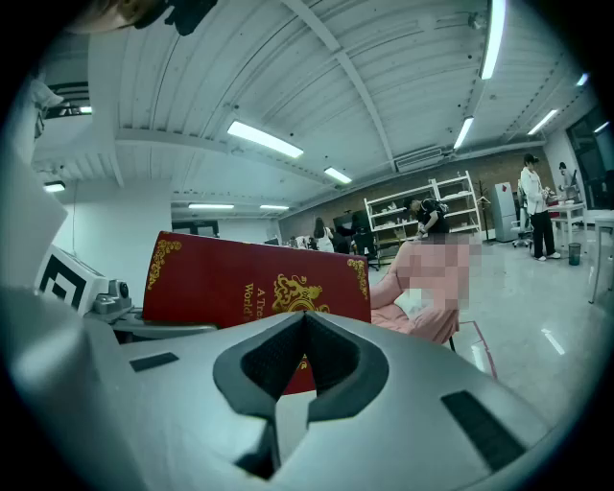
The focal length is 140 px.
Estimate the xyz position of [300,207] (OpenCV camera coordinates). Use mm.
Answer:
(-230, -1343, 5265)

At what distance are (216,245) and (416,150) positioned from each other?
15.107 feet

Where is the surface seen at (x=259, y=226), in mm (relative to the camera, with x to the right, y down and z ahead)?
(-1770, -638, 5241)

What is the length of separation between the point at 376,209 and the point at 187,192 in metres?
5.27

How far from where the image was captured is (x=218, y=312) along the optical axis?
4.84 inches

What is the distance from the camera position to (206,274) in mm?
125

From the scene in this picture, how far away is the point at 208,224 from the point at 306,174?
3902 mm

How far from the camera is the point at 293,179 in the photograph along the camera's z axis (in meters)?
3.81

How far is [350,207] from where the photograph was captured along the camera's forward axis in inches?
185.14

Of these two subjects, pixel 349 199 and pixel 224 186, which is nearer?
pixel 224 186

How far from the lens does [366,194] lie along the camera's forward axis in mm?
4437

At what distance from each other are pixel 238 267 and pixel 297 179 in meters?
4.14

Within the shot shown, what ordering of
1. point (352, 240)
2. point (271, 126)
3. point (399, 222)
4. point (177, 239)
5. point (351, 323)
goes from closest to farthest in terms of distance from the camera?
point (351, 323)
point (177, 239)
point (271, 126)
point (399, 222)
point (352, 240)

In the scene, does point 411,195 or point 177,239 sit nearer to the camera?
point 177,239

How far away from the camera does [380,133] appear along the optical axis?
2106 millimetres

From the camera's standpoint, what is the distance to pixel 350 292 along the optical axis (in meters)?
0.19

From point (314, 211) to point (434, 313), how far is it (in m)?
5.20

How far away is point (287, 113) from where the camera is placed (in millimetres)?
1615

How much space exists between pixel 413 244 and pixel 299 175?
2.99m

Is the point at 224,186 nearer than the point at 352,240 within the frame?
Yes

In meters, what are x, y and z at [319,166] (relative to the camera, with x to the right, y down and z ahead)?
(0.325, -1.944, 3.372)

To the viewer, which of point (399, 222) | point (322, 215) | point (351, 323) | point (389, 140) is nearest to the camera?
point (351, 323)

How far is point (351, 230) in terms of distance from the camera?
447.0 cm
